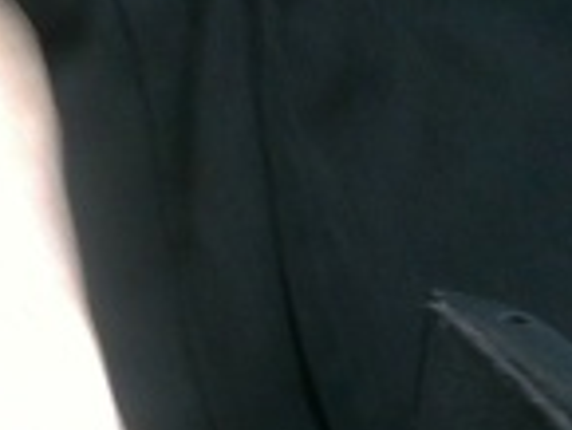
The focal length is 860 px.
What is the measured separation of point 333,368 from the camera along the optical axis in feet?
0.410

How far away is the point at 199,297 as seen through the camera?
0.127 metres

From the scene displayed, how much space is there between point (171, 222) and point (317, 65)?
5.2cm

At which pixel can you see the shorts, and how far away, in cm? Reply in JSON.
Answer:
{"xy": [550, 80], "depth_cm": 18.6}

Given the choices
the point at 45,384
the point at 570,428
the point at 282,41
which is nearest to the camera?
the point at 570,428

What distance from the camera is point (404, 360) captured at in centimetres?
13.1

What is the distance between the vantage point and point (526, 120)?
178 millimetres

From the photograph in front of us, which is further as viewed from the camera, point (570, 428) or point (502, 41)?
point (502, 41)

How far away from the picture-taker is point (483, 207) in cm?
16.1

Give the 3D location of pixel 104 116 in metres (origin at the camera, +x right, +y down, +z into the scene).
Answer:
(-0.032, -0.017, 0.149)

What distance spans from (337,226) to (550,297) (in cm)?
3.7

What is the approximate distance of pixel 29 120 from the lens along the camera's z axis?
15.5 cm

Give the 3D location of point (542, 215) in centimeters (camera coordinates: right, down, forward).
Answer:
(4.4, 0.1, 16.4)

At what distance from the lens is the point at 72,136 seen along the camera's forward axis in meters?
0.144

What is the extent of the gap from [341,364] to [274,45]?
0.230 feet

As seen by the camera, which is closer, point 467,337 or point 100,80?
point 467,337

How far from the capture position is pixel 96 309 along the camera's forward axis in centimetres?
12.5

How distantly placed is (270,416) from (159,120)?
0.194 feet
